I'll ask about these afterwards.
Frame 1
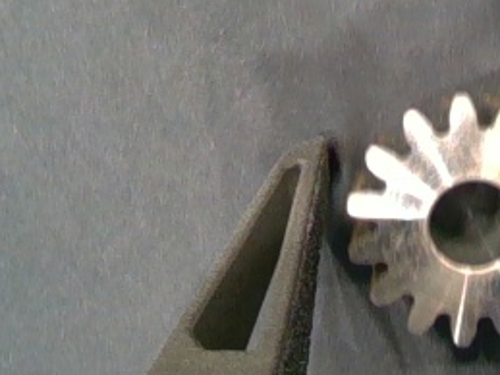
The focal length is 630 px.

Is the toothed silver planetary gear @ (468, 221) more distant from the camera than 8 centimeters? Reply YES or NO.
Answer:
YES
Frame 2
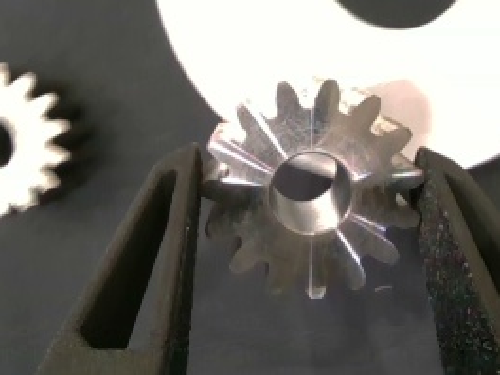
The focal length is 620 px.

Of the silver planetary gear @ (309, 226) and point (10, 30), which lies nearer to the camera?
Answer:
The silver planetary gear @ (309, 226)
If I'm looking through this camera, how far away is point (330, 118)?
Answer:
Approximately 11.4 centimeters
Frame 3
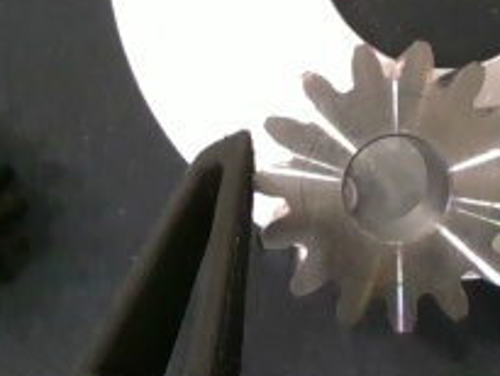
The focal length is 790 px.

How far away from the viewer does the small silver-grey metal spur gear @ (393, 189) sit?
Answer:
Approximately 11.7 centimeters
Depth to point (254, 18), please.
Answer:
Approximately 16.2 centimeters
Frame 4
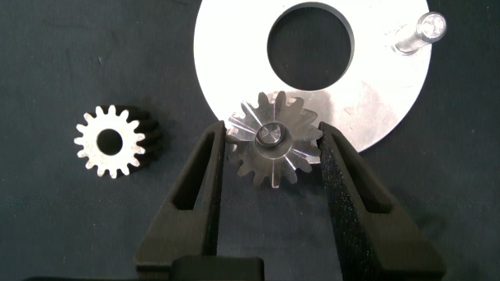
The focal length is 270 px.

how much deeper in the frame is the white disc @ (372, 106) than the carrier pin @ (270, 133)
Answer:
Approximately 3.7 centimeters
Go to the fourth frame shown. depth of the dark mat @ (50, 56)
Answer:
Approximately 16.9 centimeters
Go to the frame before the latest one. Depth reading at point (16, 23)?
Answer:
Approximately 17.7 centimeters
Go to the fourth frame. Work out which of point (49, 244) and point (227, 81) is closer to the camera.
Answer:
Point (227, 81)
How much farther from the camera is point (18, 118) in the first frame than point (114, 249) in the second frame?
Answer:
4.1 centimeters
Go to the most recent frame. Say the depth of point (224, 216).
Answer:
Approximately 17.8 centimeters
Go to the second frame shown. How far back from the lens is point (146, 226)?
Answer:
Approximately 9.9 centimeters
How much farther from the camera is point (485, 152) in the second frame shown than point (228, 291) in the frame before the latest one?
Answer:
9.1 centimeters
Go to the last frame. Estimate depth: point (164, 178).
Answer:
Approximately 17.6 centimeters
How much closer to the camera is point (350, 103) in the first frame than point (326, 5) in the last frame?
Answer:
3.5 centimeters
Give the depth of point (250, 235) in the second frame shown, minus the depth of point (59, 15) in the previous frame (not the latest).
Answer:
-5.6 centimeters
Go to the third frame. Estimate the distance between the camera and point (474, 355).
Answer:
Approximately 17.2 centimeters
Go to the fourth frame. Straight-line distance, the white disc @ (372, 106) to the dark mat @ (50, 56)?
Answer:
Approximately 20.4 centimeters
